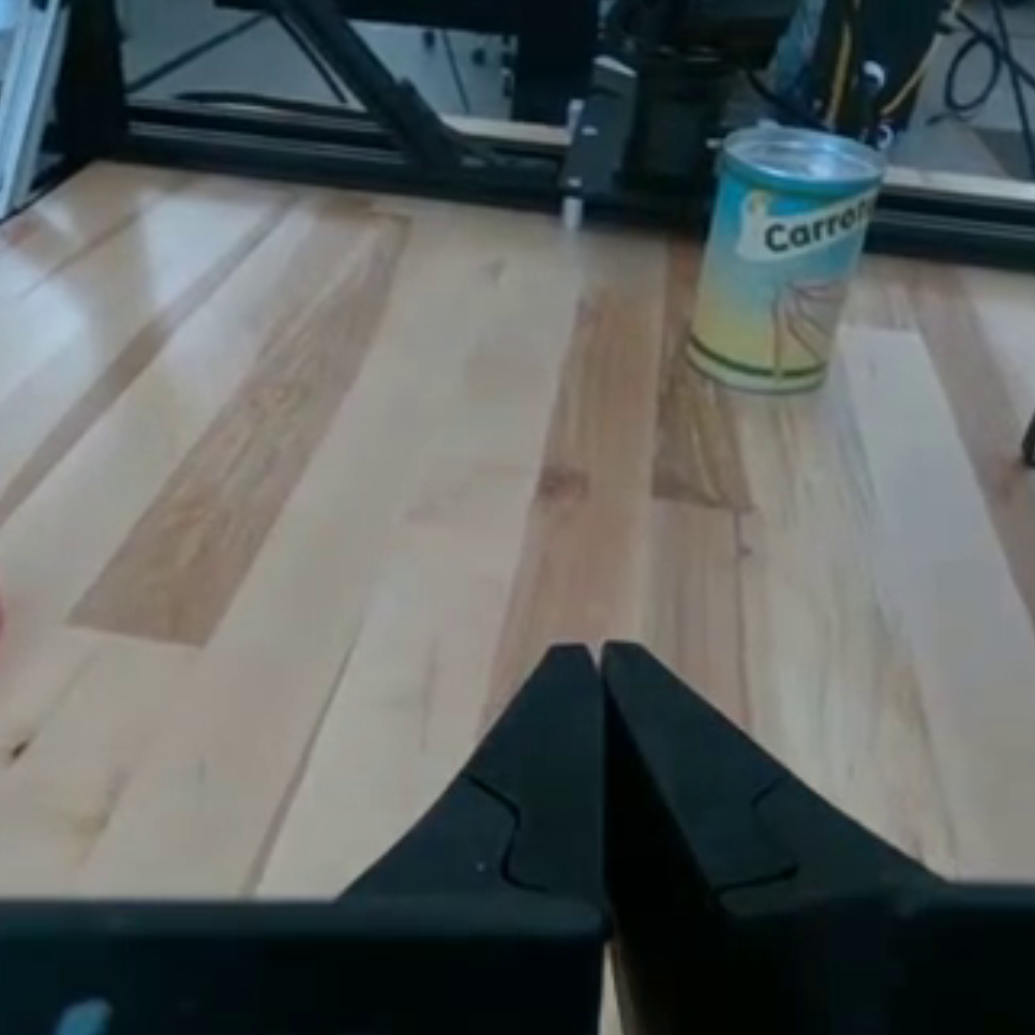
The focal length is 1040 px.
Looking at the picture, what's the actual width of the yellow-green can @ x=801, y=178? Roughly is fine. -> 62 mm
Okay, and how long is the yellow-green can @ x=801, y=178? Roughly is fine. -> 111 mm
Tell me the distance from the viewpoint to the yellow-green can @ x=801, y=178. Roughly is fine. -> 414 mm
